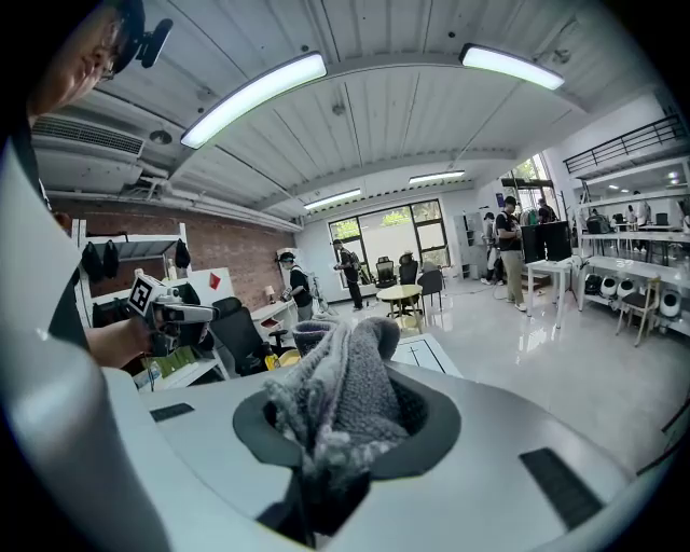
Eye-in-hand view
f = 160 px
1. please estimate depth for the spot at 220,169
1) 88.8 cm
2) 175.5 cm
2) 175.5 cm
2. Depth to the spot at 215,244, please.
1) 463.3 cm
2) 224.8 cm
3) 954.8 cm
2) 224.8 cm
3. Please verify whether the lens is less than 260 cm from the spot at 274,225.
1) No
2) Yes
1) No
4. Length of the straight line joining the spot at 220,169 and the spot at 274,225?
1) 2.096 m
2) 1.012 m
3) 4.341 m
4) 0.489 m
1) 2.096 m
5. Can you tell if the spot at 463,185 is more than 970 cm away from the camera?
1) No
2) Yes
1) No
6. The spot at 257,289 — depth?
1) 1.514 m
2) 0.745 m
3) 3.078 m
3) 3.078 m
